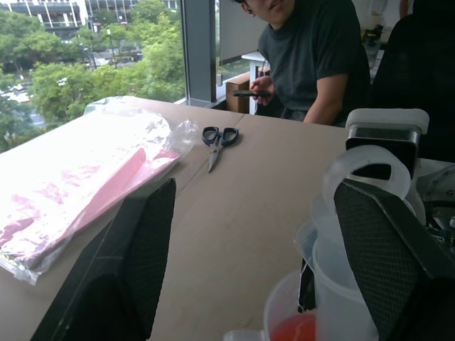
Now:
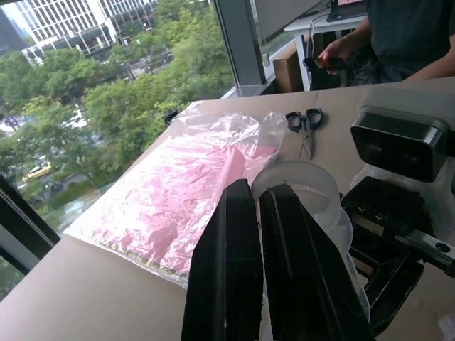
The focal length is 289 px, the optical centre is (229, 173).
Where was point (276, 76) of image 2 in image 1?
[227, 98]
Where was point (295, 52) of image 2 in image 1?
[248, 80]
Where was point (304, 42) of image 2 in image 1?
[257, 73]
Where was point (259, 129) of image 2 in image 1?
[170, 133]
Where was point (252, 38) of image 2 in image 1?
[210, 57]
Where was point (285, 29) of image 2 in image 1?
[242, 56]
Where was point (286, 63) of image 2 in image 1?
[237, 88]
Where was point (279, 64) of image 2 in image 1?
[230, 87]
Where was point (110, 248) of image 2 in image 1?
out of view
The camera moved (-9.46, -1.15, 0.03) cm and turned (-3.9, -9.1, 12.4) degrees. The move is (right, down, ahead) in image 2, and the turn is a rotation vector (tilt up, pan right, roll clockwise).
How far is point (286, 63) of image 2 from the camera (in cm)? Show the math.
Same point in image 1: (237, 88)
Lens distortion: small
With the camera's turn undone = (237, 88) rotated by (3.9, 9.1, -12.4) degrees = (262, 60)
Disparity in x = 262 - 286 = -24 px
Pixels from centre = 262 - 229 = 33 px
Depth = (focal length × move right - pixels from centre × move ahead) / disparity = (289 × (-9.46) - 33 × 0.03) / (-24) = (-2733.94 - 0.99) / (-24) = -2734.93 / (-24) = 114.0 cm
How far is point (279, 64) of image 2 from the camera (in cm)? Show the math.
Same point in image 1: (230, 87)
Lens distortion: small
With the camera's turn undone = (230, 87) rotated by (3.9, 9.1, -12.4) degrees = (255, 61)
Disparity in x = 255 - 279 = -24 px
Pixels from centre = 255 - 229 = 26 px
Depth = (focal length × move right - pixels from centre × move ahead) / disparity = (289 × (-9.46) - 26 × 0.03) / (-24) = (-2733.94 - 0.78) / (-24) = -2734.72 / (-24) = 113.9 cm
